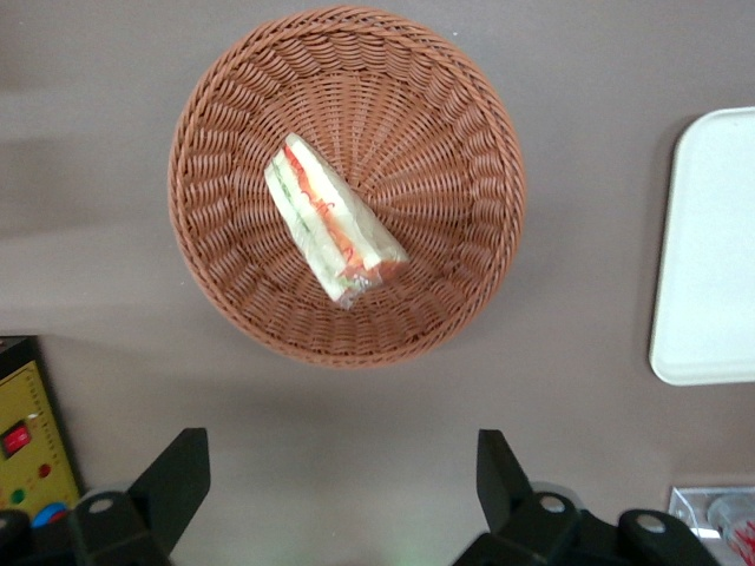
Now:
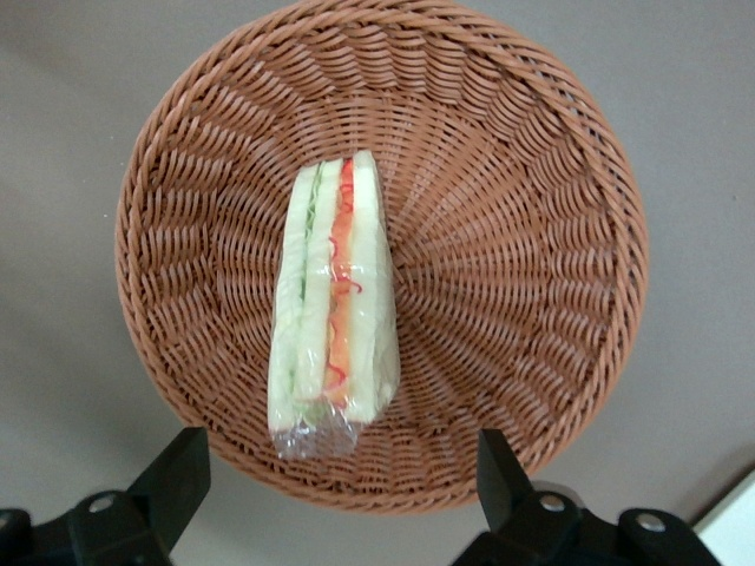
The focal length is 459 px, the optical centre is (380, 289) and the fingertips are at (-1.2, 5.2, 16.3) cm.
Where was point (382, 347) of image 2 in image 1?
[369, 227]
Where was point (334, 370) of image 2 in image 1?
[346, 250]
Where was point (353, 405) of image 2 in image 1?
[365, 259]
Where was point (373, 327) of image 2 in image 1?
[352, 216]
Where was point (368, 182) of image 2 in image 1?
[304, 150]
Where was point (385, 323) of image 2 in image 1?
[362, 213]
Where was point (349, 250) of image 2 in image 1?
[314, 190]
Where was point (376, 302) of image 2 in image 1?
[346, 205]
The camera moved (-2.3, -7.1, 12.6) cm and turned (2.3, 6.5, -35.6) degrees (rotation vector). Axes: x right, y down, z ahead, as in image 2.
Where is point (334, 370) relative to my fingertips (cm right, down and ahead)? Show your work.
Same point in image 1: (346, 250)
Lens distortion: small
Without the rotation = (346, 250) rotated by (-2.3, -6.5, 35.6) degrees = (320, 239)
Parallax in y = 239 - 370 = -131 px
Pixels from centre = 239 - 289 = -50 px
Depth = (focal length × move down - pixels from centre × move ahead) / parallax = (459 × (-7.1) - (-50) × 12.6) / (-131) = (-3258.9 - (-630)) / (-131) = -2628.9 / (-131) = 20.1 cm
Right of the camera = (x - centre x) × depth / focal length = (334 - 380) × 20.1 / 459 = -2.0 cm
Down from the camera = (y - centre y) × depth / focal length = (370 - 289) × 20.1 / 459 = 3.5 cm
Offset = (right, down, depth) - fingertips = (-2.0, 3.5, 20.1) - (-1.2, 5.2, 16.3) = (-0.8, -1.7, 3.8) cm
Is that point where the fingertips would close? no
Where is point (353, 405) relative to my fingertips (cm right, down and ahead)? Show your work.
Same point in image 1: (365, 259)
Lens distortion: small
Without the rotation = (365, 259) rotated by (-2.3, -6.5, 35.6) degrees = (331, 257)
Parallax in y = 257 - 405 = -148 px
Pixels from centre = 257 - 289 = -32 px
Depth = (focal length × move down - pixels from centre × move ahead) / parallax = (459 × (-7.1) - (-32) × 12.6) / (-148) = (-3258.9 - (-403.2)) / (-148) = -2855.7 / (-148) = 19.3 cm
Right of the camera = (x - centre x) × depth / focal length = (353 - 380) × 19.3 / 459 = -1.1 cm
Down from the camera = (y - centre y) × depth / focal length = (405 - 289) × 19.3 / 459 = 4.9 cm
Offset = (right, down, depth) - fingertips = (-1.1, 4.9, 19.3) - (-1.2, 5.2, 16.3) = (0.1, -0.3, 3.0) cm
Is that point where the fingertips would close? no
